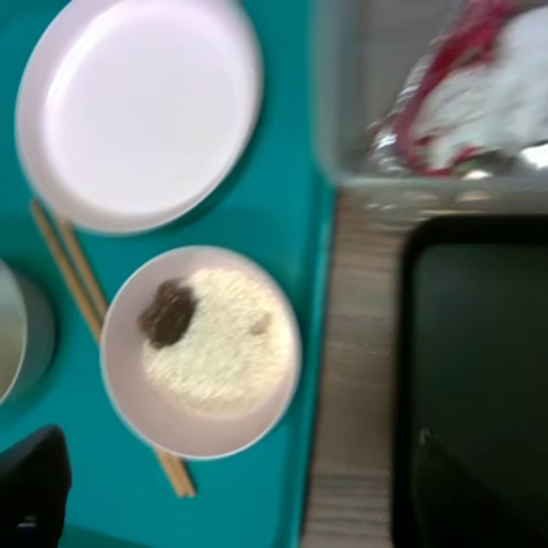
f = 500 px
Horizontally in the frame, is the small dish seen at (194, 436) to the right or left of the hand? left
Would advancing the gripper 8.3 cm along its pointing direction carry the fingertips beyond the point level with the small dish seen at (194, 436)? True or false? false
